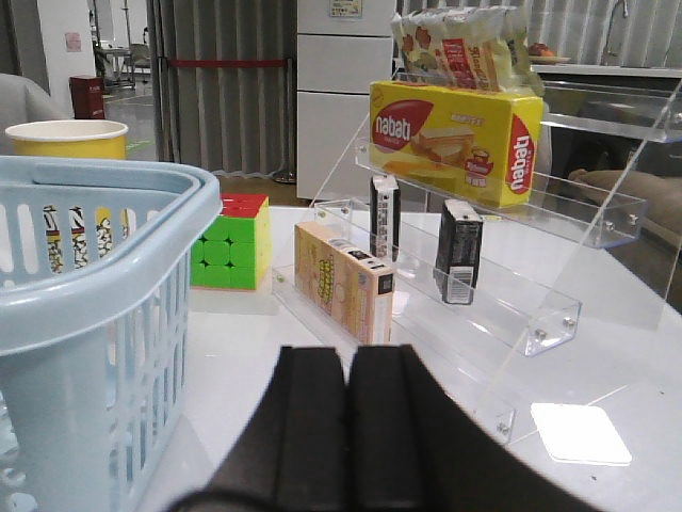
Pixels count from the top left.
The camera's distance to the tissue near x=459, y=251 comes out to 0.41 metres.
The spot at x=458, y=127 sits 0.47 metres from the camera.
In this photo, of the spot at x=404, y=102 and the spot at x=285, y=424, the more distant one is the spot at x=404, y=102.
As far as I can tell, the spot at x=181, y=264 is 0.33 metres from the camera.
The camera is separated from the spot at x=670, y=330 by 0.56 metres.
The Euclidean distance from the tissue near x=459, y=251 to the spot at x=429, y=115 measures 0.15 metres.
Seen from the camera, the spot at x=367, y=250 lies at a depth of 0.51 metres.
